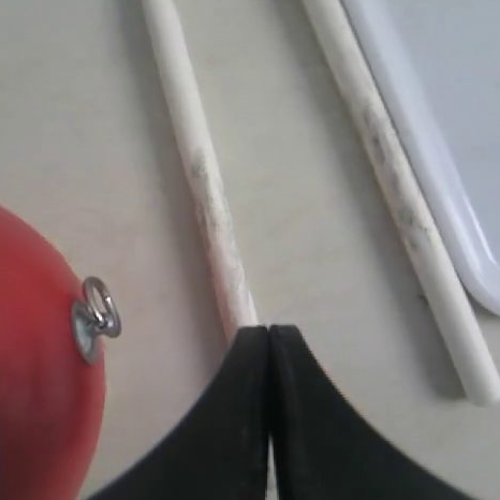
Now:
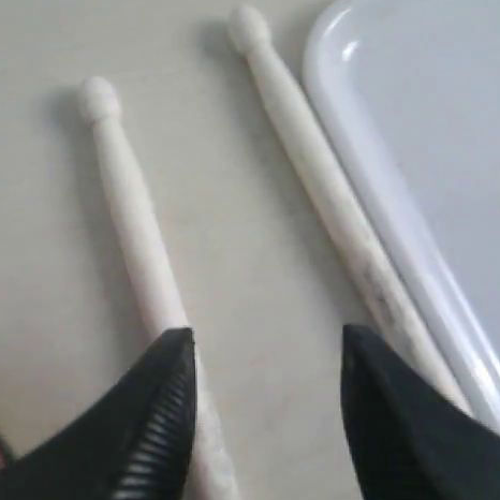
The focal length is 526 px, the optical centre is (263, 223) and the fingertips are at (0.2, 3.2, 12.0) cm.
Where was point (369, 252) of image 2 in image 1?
[369, 100]
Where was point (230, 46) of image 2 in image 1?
out of view
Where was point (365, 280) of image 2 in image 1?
[363, 123]
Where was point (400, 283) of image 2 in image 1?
[393, 130]
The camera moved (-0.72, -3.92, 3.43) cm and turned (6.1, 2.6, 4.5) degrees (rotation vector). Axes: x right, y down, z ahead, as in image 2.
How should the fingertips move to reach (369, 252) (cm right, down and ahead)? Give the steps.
Same point in image 1: (369, 100)
Lens distortion: small
With the camera's turn undone = (369, 100) rotated by (-6.1, -2.6, -4.5) degrees = (335, 152)
Disparity in y = 152 - 252 = -100 px
Pixels from centre = 152 - 223 = -71 px
Depth = (focal length * move down - pixels from centre * move ahead) / disparity = (526 * (-3.92) - (-71) * 3.43) / (-100) = (-2061.92 - (-243.53)) / (-100) = -1818.39 / (-100) = 18.2 cm
Right of the camera = (x - centre x) * depth / focal length = (369 - 263) * 18.2 / 526 = 3.7 cm
Down from the camera = (y - centre y) * depth / focal length = (252 - 223) * 18.2 / 526 = 1.0 cm
Offset = (right, down, depth) - fingertips = (3.7, 1.0, 18.2) - (0.2, 3.2, 12.0) = (3.5, -2.2, 6.2) cm
Would the fingertips close on that exact spot? no
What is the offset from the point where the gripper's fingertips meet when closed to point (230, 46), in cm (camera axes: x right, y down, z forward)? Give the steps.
Same point in image 1: out of view, so can't triangulate
Depth ≈ 19.9 cm
Right of the camera = (x - centre x) * depth / focal length = (230 - 263) * 19.9 / 526 = -1.2 cm
Down from the camera = (y - centre y) * depth / focal length = (46 - 223) * 19.9 / 526 = -6.7 cm
Offset = (right, down, depth) - fingertips = (-1.2, -6.7, 19.9) - (0.2, 3.2, 12.0) = (-1.4, -9.9, 7.9) cm
Would the fingertips close on that exact spot? no
